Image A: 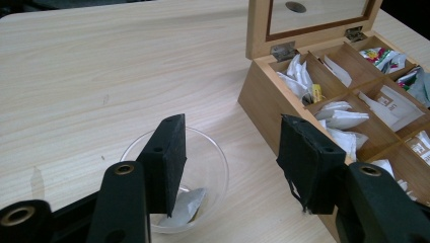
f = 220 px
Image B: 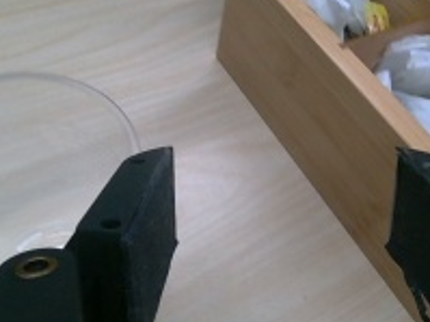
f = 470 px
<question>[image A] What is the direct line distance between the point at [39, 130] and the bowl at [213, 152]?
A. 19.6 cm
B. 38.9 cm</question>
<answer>A</answer>
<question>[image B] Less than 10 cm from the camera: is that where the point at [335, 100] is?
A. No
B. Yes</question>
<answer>A</answer>
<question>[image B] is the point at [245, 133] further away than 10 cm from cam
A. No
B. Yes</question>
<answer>B</answer>
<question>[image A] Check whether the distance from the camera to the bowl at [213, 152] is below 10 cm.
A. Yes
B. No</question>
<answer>B</answer>
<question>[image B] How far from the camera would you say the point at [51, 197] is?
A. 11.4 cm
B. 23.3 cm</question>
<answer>B</answer>
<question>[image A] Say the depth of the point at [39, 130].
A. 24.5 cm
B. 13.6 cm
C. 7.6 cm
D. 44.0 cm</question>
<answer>A</answer>
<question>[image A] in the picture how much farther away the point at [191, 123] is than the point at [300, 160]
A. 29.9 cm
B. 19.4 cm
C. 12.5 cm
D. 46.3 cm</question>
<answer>B</answer>
